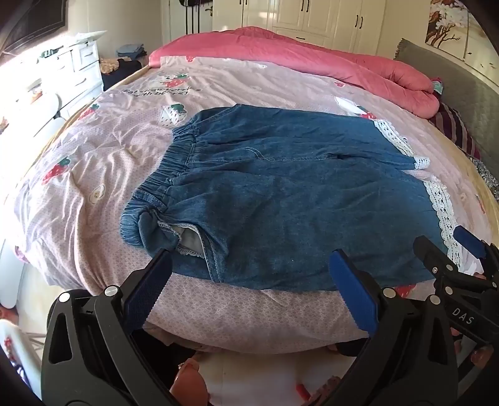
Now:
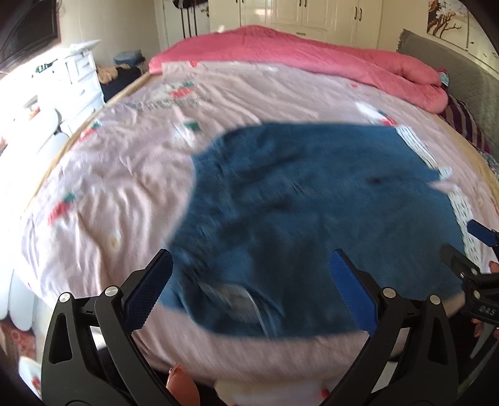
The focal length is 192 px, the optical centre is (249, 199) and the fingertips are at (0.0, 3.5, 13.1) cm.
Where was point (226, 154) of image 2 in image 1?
[201, 128]
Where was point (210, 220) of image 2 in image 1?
[177, 174]
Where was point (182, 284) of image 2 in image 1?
[143, 218]
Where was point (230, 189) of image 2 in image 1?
[199, 153]
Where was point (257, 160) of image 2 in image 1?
[227, 134]
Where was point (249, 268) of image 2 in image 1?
[204, 212]
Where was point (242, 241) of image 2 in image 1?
[201, 191]
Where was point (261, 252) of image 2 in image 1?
[216, 201]
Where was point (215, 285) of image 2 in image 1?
[171, 223]
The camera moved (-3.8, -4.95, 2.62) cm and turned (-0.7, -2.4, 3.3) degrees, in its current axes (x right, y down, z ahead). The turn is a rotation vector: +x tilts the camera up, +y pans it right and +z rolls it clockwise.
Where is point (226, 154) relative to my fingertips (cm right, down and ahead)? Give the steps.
In image 1: (201, 128)
Lens distortion: too large to triangulate
Depth ≈ 26.0 cm
Right of the camera ≈ -3.2 cm
Down from the camera ≈ -6.3 cm
From the fingertips = (right, down, depth) − fingertips = (-3.2, -6.3, 26.0) − (0.0, 3.5, 13.1) = (-3.2, -9.8, 12.9) cm
Between the fingers? no
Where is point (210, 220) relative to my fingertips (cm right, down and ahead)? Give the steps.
In image 1: (177, 174)
Lens distortion: small
Corrected for the turn = (177, 174) rotated by (0.7, 2.4, -3.3) degrees = (185, 176)
Parallax in y = 176 − 220 = -44 px
Pixels from centre = 176 − 199 = -23 px
Depth = (focal length × move down − pixels from centre × move ahead) ÷ parallax = (192 × (-4.95) − (-23) × 2.62) ÷ (-44) = (-950.4 − (-60.26)) ÷ (-44) = -890.14 ÷ (-44) = 20.2 cm
Right of the camera = (x − centre x) × depth ÷ focal length = (210 − 249) × 20.2 ÷ 192 = -4.1 cm
Down from the camera = (y − centre y) × depth ÷ focal length = (220 − 199) × 20.2 ÷ 192 = 2.2 cm
From the fingertips = (right, down, depth) − fingertips = (-4.1, 2.2, 20.2) − (0.0, 3.5, 13.1) = (-4.1, -1.3, 7.1) cm
Between the fingers? no
